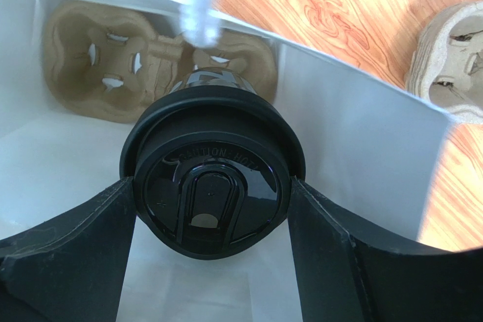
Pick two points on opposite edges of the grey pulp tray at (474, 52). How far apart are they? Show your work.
Real span ≈ 10.8 cm
Edge pixels: (466, 3), (466, 123)
Apparent span = 123 - 3 = 120 px
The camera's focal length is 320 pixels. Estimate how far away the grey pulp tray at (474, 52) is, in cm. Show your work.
Distance from the camera = focal length × real span / apparent span = 320 × 10.8 / 120 = 28.8 cm
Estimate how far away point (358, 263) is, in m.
0.07
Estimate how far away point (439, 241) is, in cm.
43.3
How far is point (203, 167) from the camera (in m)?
0.13
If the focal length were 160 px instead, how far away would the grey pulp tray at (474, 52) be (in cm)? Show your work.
Distance from the camera = focal length × real span / apparent span = 160 × 10.8 / 120 = 14.4 cm
